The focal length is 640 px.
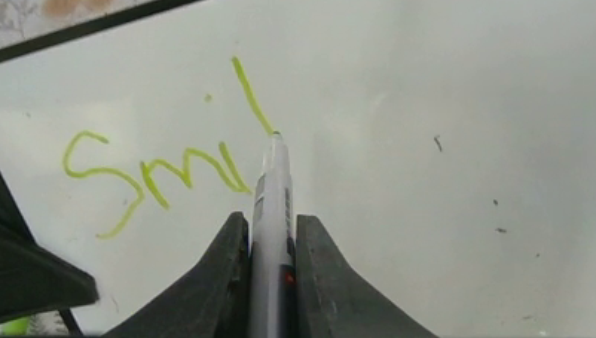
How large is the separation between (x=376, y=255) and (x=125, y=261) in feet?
0.373

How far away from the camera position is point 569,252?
0.897ft

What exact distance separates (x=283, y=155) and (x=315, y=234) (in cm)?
8.0

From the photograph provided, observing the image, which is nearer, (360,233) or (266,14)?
(266,14)

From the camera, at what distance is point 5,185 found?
0.283 metres

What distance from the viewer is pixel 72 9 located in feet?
1.807

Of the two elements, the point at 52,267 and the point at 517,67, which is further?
the point at 52,267

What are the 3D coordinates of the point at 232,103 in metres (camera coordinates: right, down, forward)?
(-0.026, -0.026, 0.257)

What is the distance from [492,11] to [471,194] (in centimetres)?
7.5

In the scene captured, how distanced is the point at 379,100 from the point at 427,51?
26 mm

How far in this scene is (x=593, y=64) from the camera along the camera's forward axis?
0.238m

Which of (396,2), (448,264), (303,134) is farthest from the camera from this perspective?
(448,264)

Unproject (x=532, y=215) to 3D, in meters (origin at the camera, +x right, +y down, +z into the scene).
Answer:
(0.096, 0.019, 0.267)

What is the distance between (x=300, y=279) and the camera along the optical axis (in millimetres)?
110

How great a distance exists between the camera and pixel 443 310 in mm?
291

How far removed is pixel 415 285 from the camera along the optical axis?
11.27 inches

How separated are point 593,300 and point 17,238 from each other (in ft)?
0.844

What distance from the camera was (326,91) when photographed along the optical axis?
0.251m

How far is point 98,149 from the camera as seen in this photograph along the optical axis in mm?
271

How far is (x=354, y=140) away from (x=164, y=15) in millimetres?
89

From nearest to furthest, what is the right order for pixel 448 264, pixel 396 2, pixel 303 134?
pixel 396 2, pixel 303 134, pixel 448 264

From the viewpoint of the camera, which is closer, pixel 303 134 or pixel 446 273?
pixel 303 134

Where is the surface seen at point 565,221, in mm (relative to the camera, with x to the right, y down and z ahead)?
(110, 21, 267)
